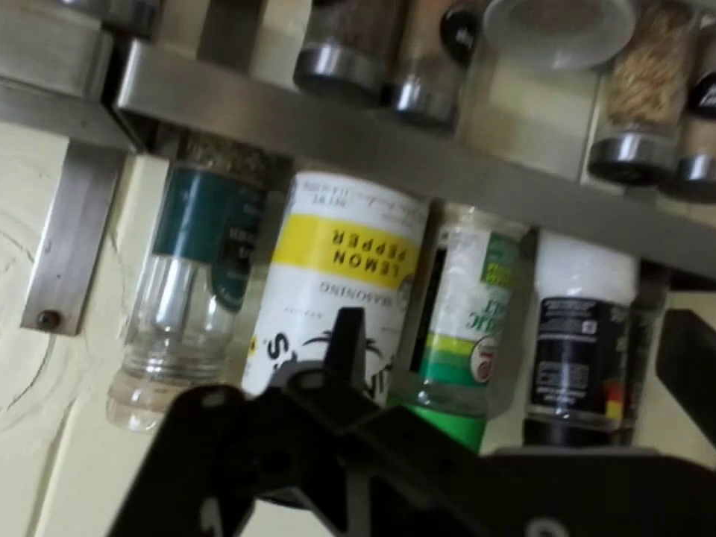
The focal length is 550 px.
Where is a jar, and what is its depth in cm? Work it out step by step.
Pixel: (351, 39)
Edge pixels: (305, 32), (393, 56)
Apparent span = sqrt((393 - 305)^2 + (56 - 32)^2) = 91 px
Real span: about 3.9 cm
Depth = focal length * real span / apparent span = 550 * 3.9 / 91 = 23.6 cm
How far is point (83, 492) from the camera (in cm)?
26.2
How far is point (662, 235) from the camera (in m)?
0.253
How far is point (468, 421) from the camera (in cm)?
26.6
